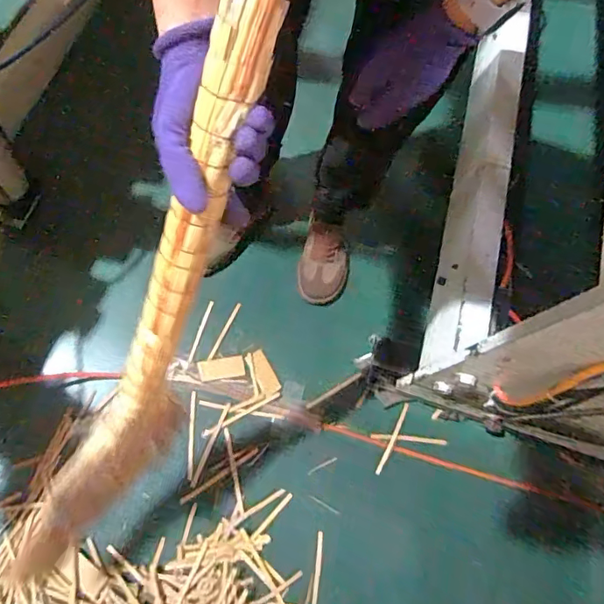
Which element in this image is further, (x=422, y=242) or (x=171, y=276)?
(x=422, y=242)

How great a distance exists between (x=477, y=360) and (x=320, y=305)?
410 millimetres

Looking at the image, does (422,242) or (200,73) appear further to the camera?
(422,242)

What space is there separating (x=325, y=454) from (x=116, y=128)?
848 mm

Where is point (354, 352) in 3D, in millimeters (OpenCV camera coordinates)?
(97, 90, 1035)

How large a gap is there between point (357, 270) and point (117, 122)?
656 mm

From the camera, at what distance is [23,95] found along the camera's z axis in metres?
0.94

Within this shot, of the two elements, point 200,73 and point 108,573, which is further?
point 108,573

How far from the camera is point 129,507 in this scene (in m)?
0.90

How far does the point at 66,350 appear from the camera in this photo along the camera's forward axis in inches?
37.60

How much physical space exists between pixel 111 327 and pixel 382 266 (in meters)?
0.58

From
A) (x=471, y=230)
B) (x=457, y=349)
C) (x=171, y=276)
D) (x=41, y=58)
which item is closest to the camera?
(x=171, y=276)

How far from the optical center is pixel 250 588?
0.89 metres

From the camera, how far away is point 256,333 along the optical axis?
102.7 centimetres

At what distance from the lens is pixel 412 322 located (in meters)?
1.05

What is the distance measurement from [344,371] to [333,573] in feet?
1.11

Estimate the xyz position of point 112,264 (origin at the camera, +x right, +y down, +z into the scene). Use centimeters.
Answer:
(-41.3, -8.6, 103.5)

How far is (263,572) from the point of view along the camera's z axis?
0.90 m

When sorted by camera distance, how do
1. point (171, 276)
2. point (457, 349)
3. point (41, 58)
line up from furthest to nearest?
1. point (41, 58)
2. point (457, 349)
3. point (171, 276)

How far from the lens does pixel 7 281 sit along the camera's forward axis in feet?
3.16

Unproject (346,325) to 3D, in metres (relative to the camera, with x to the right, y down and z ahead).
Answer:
(0.084, 0.038, 1.050)

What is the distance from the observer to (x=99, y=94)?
1.07 m

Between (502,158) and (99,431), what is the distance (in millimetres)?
750
